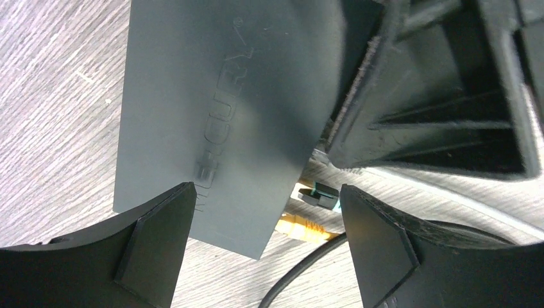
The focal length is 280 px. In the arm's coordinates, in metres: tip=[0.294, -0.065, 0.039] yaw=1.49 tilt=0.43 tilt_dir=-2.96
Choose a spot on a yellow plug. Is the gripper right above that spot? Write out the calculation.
Yellow plug: pixel (301, 229)
Where the gripper would land: (267, 183)
Gap right in the picture: about 0.020 m
Gap up in the picture: about -0.040 m
Picture right, in the arm's axes = (cos(yaw), sin(yaw)) = (cos(1.49), sin(1.49)) = (0.081, 0.997)
Picture up, in the arm's axes = (-sin(yaw), cos(yaw)) = (-0.997, 0.081)
Move = gap right * picture right + gap up * picture up = 0.020 * (0.081, 0.997) + (-0.040) * (-0.997, 0.081) = (0.042, 0.017) m
New position = tip + move = (0.294, -0.065) + (0.042, 0.017) = (0.336, -0.048) m
Length of the move = sqrt(0.042^2 + 0.017^2) = 0.045 m
Lined up (within 0.02 m)? 0.045 >= 0.02, so no
